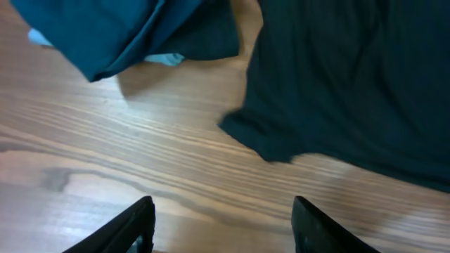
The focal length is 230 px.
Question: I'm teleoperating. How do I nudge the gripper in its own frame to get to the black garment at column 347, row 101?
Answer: 20.9 cm to the right, 6.0 cm down, 29.8 cm forward

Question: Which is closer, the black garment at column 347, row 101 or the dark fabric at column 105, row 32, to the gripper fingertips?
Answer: the dark fabric

